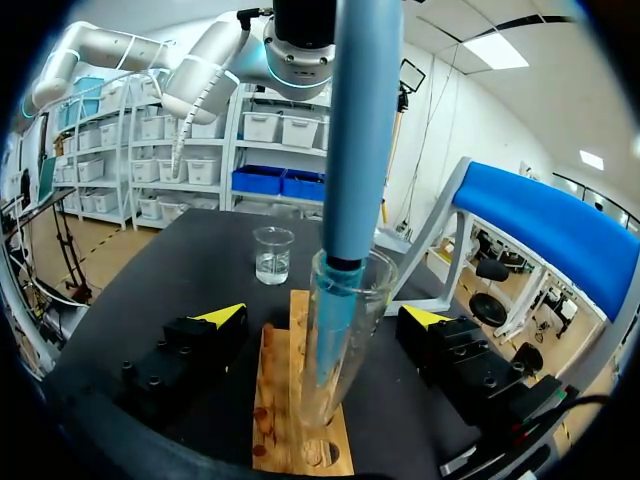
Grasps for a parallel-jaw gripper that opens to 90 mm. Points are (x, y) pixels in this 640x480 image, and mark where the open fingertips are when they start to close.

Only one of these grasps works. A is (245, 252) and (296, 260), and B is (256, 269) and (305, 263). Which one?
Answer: A

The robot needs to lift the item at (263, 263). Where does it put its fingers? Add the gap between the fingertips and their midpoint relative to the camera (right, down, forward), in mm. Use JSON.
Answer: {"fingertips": [[246, 248], [297, 252]], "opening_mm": 88, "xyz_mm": [-88, 29, 348]}

